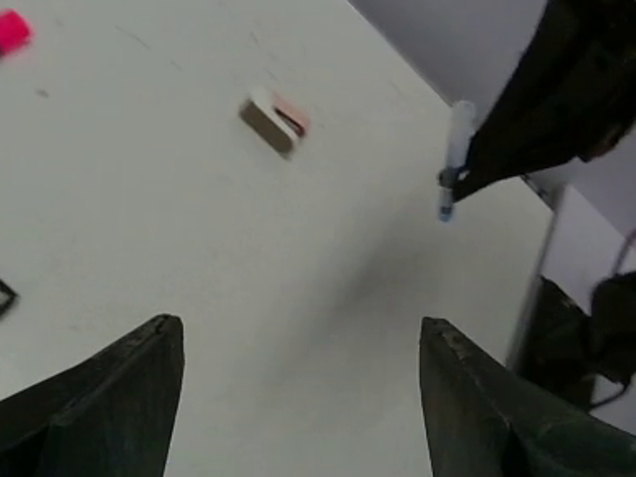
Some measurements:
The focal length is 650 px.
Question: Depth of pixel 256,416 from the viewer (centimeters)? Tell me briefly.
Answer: Seen from the camera, pixel 256,416 lies at a depth of 48cm.

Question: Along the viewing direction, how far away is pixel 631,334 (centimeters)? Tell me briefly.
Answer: The depth of pixel 631,334 is 58cm.

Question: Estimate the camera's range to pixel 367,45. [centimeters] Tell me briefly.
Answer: In this image, the depth of pixel 367,45 is roughly 76cm.

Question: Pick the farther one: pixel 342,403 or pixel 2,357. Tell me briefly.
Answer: For pixel 342,403 versus pixel 2,357, the deeper object is pixel 342,403.

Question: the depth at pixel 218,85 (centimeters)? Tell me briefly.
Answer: In this image, the depth of pixel 218,85 is roughly 60cm.

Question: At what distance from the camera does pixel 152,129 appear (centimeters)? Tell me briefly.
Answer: From where the picture was taken, pixel 152,129 is about 54cm away.

